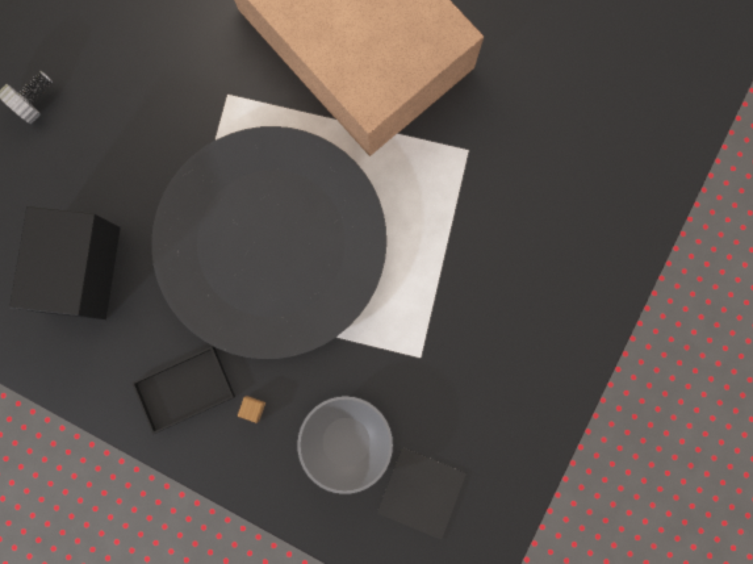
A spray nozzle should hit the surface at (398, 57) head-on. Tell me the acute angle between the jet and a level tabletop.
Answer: 90°
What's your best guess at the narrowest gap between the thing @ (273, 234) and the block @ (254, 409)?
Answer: 4.2cm
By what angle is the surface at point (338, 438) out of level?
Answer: 0°
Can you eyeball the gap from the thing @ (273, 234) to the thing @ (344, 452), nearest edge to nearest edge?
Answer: 5.7cm
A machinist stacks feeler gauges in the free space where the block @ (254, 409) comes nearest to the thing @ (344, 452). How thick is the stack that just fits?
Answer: 4.9cm
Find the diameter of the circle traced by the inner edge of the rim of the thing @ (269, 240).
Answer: 25.9cm
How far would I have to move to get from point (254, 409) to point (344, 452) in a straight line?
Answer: 10.9cm
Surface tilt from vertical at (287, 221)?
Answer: 90°
